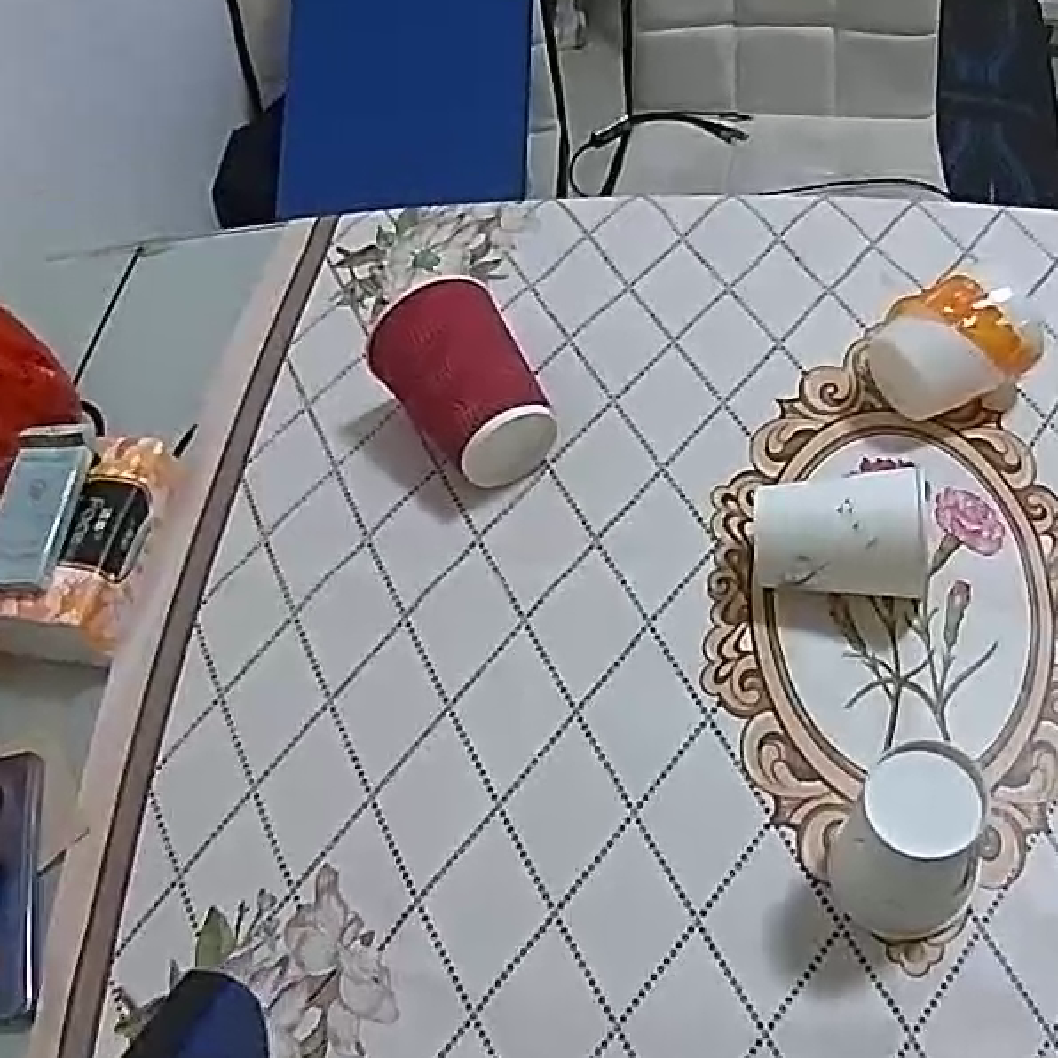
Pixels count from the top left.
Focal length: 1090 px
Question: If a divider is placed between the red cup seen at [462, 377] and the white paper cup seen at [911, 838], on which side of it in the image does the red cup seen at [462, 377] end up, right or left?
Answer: left

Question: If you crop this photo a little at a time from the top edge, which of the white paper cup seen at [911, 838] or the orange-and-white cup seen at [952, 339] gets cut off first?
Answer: the orange-and-white cup

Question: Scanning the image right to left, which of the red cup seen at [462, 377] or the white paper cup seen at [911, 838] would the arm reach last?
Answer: the red cup

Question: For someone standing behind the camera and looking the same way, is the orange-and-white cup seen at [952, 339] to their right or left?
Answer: right

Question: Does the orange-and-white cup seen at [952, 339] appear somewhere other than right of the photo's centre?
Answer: no

